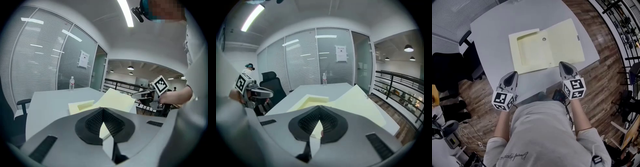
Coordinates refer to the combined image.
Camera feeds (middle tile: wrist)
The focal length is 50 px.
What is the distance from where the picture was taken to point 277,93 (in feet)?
2.654

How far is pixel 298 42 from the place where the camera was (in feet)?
3.863

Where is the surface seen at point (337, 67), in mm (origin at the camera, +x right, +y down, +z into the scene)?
(511, -439, 1351)

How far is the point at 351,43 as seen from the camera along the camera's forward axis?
1114 mm

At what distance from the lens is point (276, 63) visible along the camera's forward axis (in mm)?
1348

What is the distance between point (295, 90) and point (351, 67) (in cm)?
161.8

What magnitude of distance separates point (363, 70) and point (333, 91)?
170.3 cm

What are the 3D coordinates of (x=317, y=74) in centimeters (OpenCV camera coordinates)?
(-8.7, -22.3, 143.1)

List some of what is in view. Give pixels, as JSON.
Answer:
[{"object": "folder", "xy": [362, 104]}, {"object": "water bottle", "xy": [324, 78]}]

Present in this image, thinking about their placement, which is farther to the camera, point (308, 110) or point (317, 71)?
point (317, 71)

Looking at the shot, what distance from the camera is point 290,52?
4.149 ft

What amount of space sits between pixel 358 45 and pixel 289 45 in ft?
7.618

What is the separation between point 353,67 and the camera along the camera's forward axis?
1.311 meters

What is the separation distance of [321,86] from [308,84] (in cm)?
74.9

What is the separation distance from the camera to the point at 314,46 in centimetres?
121.4

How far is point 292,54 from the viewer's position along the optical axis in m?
1.281

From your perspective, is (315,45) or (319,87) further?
(315,45)

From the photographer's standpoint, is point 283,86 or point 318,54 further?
point 283,86
